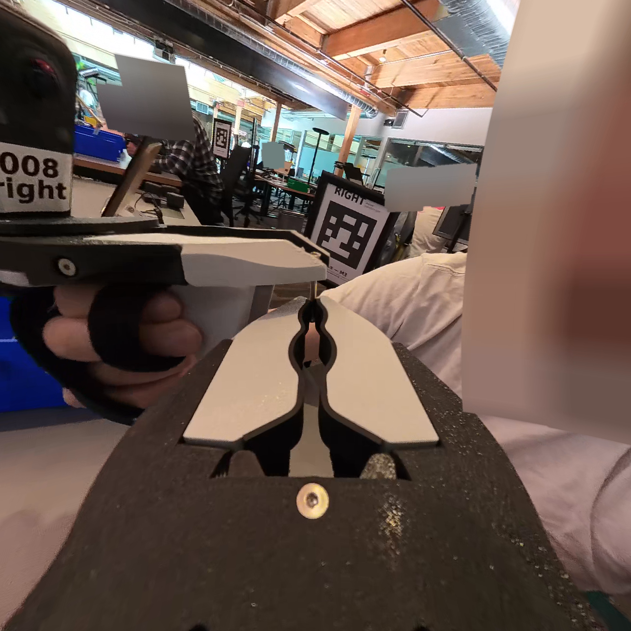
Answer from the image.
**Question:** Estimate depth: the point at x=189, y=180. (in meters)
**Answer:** Approx. 1.84 m.

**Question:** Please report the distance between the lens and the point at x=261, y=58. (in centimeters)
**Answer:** Approx. 490 cm.

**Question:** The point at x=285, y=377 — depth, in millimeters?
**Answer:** Approx. 81 mm.

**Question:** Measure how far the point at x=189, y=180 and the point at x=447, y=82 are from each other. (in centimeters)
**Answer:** Approx. 549 cm.

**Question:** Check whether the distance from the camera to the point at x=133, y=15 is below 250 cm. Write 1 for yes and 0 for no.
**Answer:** 0

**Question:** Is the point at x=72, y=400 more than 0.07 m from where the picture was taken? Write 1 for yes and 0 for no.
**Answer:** 1

